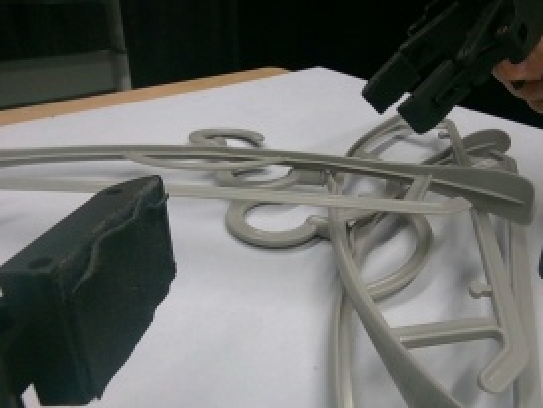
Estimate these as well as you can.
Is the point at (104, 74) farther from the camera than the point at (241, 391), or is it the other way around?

point at (104, 74)

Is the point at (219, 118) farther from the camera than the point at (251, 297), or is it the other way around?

point at (219, 118)

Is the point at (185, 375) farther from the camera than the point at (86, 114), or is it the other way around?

point at (86, 114)

